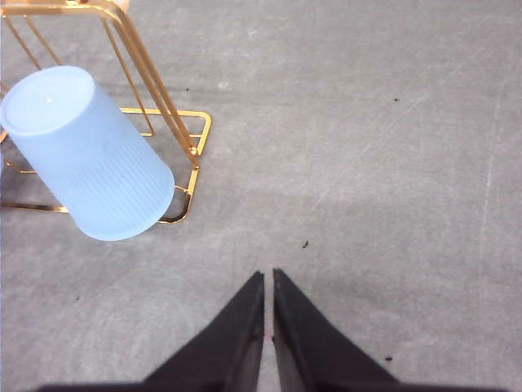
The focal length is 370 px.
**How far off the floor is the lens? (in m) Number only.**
0.292

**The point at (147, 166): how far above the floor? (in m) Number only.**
0.079

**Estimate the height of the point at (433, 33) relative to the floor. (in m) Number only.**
0.000

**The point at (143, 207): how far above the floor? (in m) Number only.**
0.060

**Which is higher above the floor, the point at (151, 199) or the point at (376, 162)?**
point at (151, 199)

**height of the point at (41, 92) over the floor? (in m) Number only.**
0.148

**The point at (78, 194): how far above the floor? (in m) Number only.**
0.094

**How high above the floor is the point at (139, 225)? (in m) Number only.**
0.048

